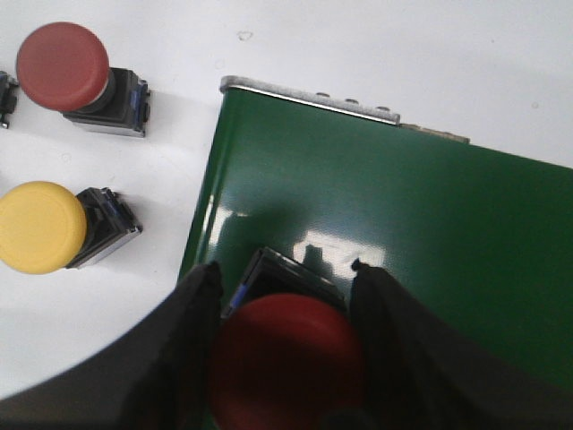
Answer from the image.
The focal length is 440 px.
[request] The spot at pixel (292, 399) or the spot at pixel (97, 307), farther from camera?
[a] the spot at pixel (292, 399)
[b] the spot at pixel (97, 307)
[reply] [b] the spot at pixel (97, 307)
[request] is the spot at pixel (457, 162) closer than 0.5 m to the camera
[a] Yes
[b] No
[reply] [a] Yes
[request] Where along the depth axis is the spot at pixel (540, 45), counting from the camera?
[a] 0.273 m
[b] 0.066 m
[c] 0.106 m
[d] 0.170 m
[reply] [a] 0.273 m
